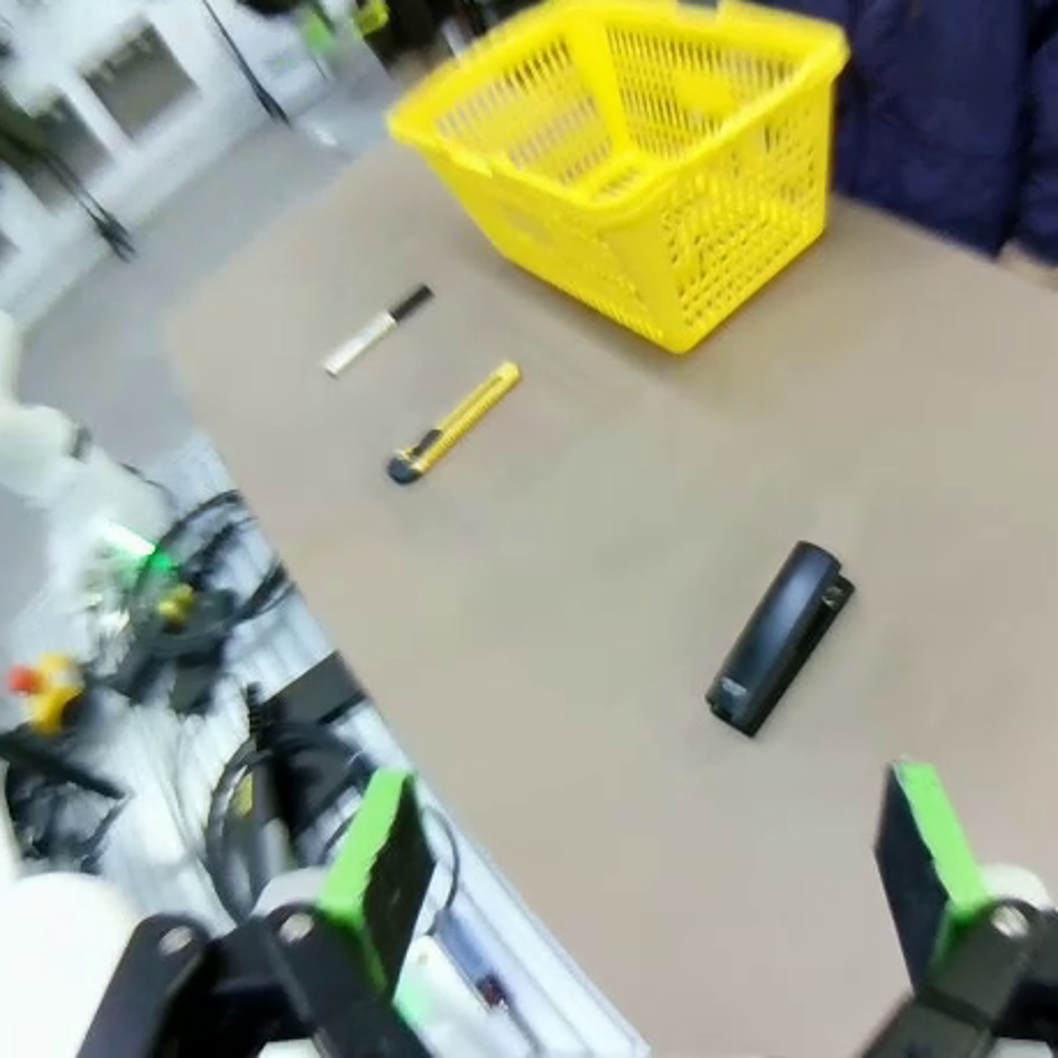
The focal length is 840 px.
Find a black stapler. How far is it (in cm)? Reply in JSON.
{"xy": [811, 590], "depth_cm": 48.3}
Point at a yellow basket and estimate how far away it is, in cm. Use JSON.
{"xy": [631, 139], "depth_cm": 83.3}
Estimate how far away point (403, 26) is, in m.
2.074
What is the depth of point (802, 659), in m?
0.505
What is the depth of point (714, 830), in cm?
47.5
